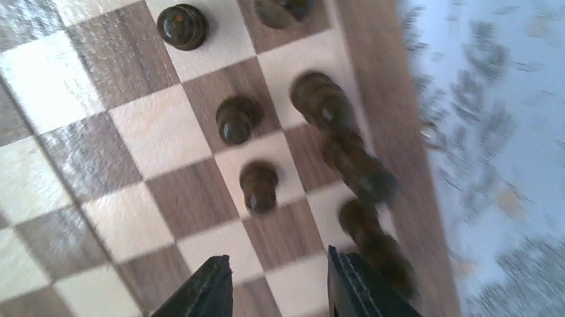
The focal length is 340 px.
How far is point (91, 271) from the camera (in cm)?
14.9
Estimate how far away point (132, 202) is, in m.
0.140
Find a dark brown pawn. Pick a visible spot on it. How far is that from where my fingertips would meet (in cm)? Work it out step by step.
Where the fingertips would meet: pixel (287, 273), depth: about 9.5 cm
Dark brown pawn: pixel (258, 178), depth: about 13.1 cm
Ahead = object depth - fingertip depth = 13.1 - 9.5 = 3.6 cm
Right of the fingertips: about -1.0 cm
Down from the fingertips: about -2.4 cm
Straight-line distance = sqrt(ahead^2 + right^2 + down^2) = sqrt(3.6^2 + (-1.0)^2 + (-2.4)^2) = 4.4 cm
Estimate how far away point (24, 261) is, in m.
0.145
